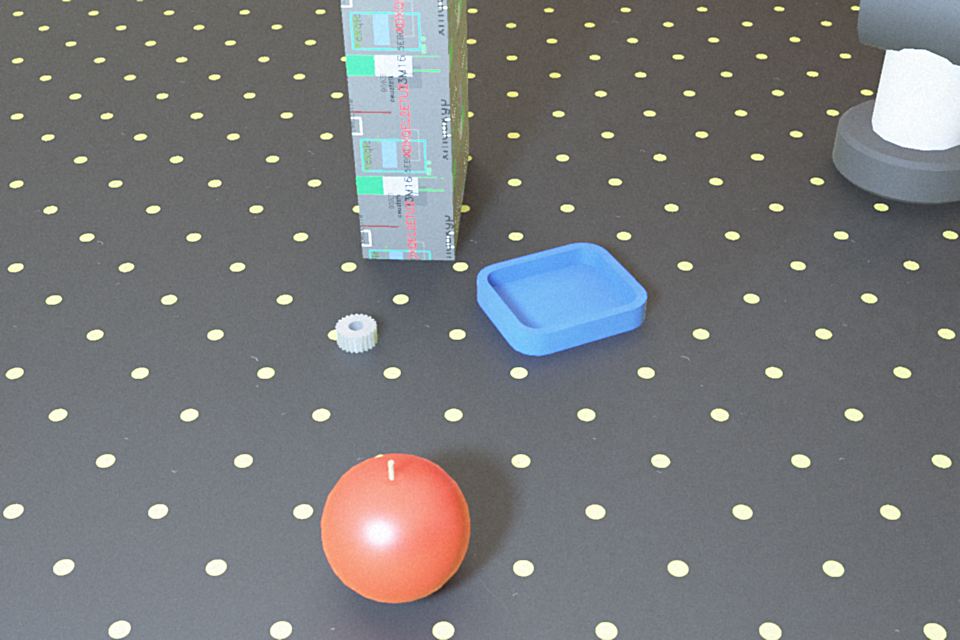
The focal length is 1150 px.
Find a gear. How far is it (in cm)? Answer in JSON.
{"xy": [356, 333], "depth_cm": 73.1}
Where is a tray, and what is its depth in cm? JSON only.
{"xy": [560, 298], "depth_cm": 77.4}
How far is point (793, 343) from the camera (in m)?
0.737
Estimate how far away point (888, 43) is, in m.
0.842
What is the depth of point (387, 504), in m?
0.537
